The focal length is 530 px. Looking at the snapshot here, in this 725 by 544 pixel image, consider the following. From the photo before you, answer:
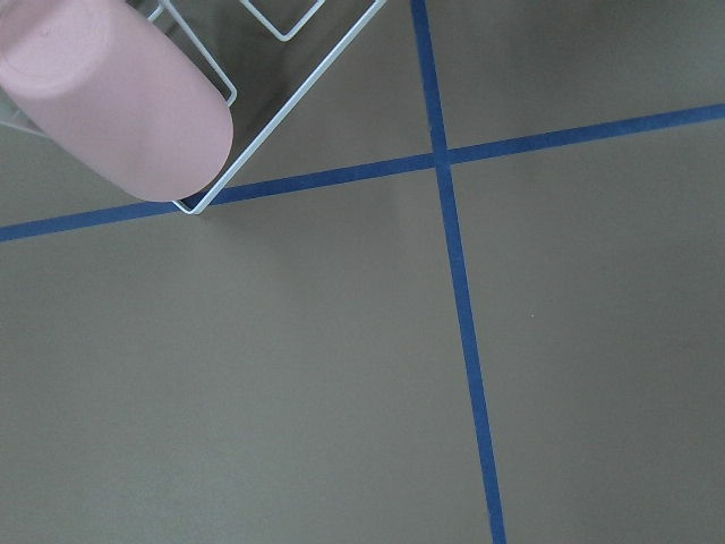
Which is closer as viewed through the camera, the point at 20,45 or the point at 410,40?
the point at 20,45

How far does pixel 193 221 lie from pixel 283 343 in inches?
4.08

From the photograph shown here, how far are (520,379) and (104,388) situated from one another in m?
0.289

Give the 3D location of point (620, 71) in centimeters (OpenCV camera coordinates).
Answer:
(16.8, -13.2, 34.3)

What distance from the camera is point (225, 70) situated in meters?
0.348

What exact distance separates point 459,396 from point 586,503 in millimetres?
118

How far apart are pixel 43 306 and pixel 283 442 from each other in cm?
19.2

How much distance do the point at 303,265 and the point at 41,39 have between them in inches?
7.81

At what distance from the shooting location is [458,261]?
355 millimetres

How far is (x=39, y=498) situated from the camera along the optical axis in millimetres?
378

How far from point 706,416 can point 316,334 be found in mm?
273

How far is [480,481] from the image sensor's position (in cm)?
36.8

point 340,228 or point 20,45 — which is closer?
point 20,45

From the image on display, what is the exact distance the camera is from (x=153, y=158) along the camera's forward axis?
0.248 meters

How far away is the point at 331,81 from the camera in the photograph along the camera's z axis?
0.347 meters

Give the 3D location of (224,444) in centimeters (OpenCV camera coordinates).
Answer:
(-9.7, 11.9, 37.1)

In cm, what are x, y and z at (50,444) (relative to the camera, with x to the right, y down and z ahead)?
(-22.3, 12.1, 37.4)

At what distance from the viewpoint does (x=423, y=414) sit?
0.365 m

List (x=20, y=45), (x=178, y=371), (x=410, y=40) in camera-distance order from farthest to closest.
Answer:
(x=178, y=371)
(x=410, y=40)
(x=20, y=45)

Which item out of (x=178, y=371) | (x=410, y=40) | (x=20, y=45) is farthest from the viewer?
(x=178, y=371)

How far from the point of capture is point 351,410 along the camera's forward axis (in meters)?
0.366

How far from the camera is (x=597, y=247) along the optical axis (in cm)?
35.2
